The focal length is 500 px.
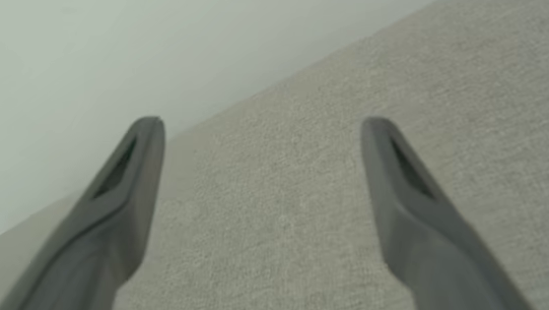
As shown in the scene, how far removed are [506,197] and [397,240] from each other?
0.560 ft

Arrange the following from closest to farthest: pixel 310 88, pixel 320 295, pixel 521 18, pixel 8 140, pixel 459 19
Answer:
1. pixel 320 295
2. pixel 521 18
3. pixel 459 19
4. pixel 310 88
5. pixel 8 140

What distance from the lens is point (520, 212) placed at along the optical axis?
22.5 centimetres

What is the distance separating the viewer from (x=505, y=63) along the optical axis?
29.2 centimetres

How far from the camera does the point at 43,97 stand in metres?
0.71

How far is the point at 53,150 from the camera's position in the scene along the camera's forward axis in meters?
0.78

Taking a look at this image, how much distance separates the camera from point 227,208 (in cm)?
35.6

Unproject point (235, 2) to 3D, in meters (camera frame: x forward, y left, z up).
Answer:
(0.588, 0.047, 0.185)

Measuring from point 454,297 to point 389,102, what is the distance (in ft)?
0.88

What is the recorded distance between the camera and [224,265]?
1.040ft

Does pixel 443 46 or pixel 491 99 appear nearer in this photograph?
pixel 491 99

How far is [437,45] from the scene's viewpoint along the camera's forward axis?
0.35 metres

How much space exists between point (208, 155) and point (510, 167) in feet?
0.85

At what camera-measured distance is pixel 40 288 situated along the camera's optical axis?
0.230 ft

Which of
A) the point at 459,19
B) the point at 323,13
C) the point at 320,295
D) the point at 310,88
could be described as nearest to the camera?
the point at 320,295

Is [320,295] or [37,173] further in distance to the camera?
[37,173]

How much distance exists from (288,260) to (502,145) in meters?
0.13

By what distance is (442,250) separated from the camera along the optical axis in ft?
0.25

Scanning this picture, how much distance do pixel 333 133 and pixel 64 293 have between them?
0.29 meters

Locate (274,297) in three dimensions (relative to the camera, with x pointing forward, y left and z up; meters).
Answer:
(0.276, 0.000, -0.076)

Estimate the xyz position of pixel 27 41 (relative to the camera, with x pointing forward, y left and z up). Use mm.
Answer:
(651, 336, 155)

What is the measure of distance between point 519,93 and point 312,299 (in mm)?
156

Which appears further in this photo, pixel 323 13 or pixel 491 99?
pixel 323 13
